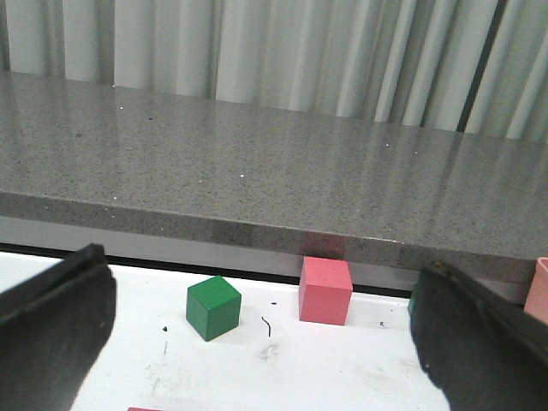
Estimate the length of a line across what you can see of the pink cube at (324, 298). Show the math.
Actual size: about 8.0 cm
Edges: (322, 322), (329, 260)
Apparent size = sqrt((329 - 322)^2 + (322 - 260)^2) = 62 px
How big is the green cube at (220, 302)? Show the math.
Actual size: about 7.2 cm
Edges: (188, 319), (239, 293)
Apparent size = sqrt((239 - 188)^2 + (319 - 293)^2) = 57 px
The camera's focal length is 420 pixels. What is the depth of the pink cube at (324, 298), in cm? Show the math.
Depth = focal length * actual size / apparent size = 420 * 8.0 / 62 = 54.2 cm
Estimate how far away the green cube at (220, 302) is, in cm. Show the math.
Depth = focal length * actual size / apparent size = 420 * 7.2 / 57 = 53.1 cm
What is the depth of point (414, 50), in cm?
108.0
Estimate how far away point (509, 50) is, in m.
1.057
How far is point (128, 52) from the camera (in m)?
1.092
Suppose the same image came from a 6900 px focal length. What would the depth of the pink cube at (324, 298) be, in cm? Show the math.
Depth = focal length * actual size / apparent size = 6900 * 8.0 / 62 = 890.3 cm
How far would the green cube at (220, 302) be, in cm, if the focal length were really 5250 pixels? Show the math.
Depth = focal length * actual size / apparent size = 5250 * 7.2 / 57 = 663.2 cm
